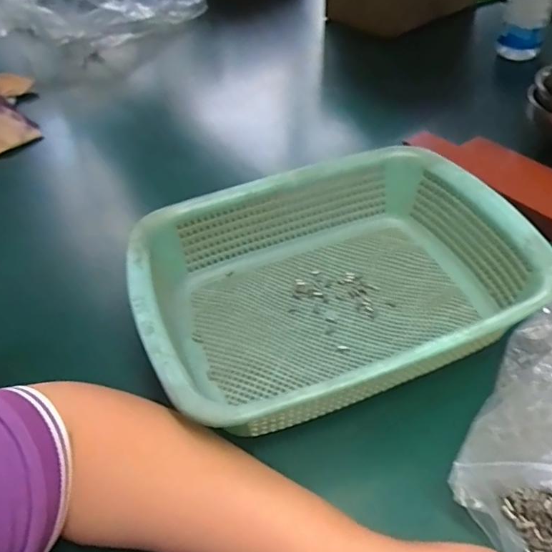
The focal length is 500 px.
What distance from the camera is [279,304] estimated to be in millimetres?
446

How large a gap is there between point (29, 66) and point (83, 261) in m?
0.477

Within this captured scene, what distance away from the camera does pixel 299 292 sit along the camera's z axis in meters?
0.456

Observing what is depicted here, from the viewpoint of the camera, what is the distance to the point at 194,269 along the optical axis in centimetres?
46.7

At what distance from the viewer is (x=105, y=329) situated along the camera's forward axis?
3.488 ft

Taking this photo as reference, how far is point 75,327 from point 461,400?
2.781 ft

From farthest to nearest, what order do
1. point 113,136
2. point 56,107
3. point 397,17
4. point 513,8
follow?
point 113,136 > point 56,107 > point 397,17 > point 513,8

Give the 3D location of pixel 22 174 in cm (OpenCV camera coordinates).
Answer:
(-35.4, -14.1, 70.6)

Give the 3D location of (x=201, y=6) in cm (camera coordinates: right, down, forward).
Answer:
(-14.9, -53.7, 100.0)

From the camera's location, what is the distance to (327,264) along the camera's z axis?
18.88 inches

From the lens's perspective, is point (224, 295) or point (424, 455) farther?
point (224, 295)

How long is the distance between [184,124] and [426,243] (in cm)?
93.7

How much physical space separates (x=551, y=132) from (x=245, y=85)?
82.5 centimetres

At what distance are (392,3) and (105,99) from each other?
0.611m

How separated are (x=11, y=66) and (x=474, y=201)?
3.479 ft

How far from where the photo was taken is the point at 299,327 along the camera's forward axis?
1.408ft

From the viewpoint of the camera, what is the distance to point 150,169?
53.47 inches

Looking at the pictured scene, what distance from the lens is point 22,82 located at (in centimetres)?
85.9

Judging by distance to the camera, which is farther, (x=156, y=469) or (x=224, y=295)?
(x=224, y=295)

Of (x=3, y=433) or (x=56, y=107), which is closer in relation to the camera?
(x=3, y=433)

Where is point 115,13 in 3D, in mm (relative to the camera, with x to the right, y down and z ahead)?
(-304, -497, 954)

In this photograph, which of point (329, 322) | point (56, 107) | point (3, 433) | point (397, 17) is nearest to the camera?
point (3, 433)

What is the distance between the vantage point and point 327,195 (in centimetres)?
47.4
